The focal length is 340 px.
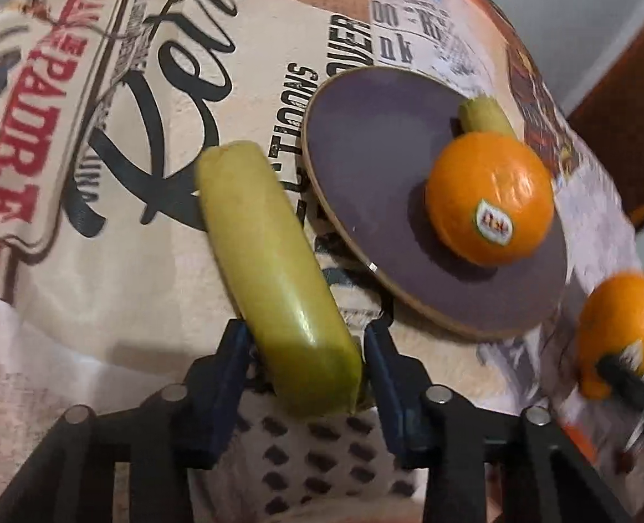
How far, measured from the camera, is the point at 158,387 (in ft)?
0.370

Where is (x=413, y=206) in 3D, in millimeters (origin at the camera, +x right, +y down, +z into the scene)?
(50, -30, 182)

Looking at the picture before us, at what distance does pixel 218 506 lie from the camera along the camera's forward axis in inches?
3.89

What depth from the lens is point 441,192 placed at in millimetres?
147

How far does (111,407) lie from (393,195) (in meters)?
0.168

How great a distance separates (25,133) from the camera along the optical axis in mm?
118

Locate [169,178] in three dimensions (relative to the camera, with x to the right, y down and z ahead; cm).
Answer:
(-7.2, -3.9, 14.7)

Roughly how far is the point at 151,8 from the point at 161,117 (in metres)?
0.140

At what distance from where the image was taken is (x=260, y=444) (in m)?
0.115

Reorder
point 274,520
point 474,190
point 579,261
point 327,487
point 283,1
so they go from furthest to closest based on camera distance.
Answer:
point 283,1, point 579,261, point 474,190, point 327,487, point 274,520

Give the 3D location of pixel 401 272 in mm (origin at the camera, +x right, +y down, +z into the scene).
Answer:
(36, 5, 150)

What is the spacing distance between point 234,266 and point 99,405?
0.252 feet

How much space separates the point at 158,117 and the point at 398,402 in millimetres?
173

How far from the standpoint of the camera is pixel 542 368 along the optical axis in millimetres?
168

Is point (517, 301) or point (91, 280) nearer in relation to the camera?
point (91, 280)

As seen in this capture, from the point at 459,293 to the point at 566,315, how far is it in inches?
4.42

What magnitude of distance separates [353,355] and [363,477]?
0.057 meters

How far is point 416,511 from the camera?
106 mm

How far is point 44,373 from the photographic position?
0.288ft

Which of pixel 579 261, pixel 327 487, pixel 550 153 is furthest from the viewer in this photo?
pixel 550 153

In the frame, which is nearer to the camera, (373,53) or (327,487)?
(327,487)

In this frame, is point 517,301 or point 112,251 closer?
point 112,251

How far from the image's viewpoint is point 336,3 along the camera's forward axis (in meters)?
0.279
